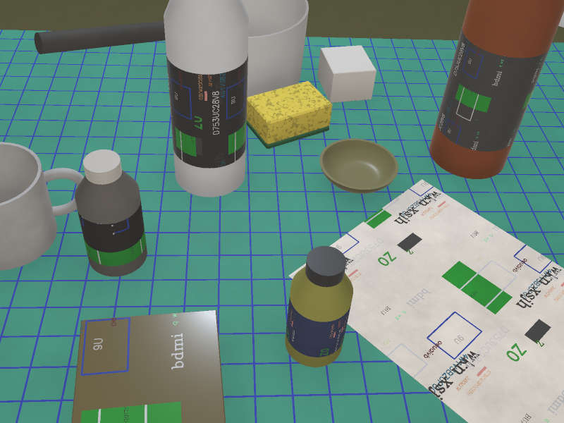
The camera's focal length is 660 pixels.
| the bowl located at (358,166) vs the spot at (521,285) depth delta | 10.8 centimetres |
| the bottle located at (111,216) z distance from camera | 55.2 centimetres |
| farthest of the box located at (346,73) and the mug located at (29,209) | the box |
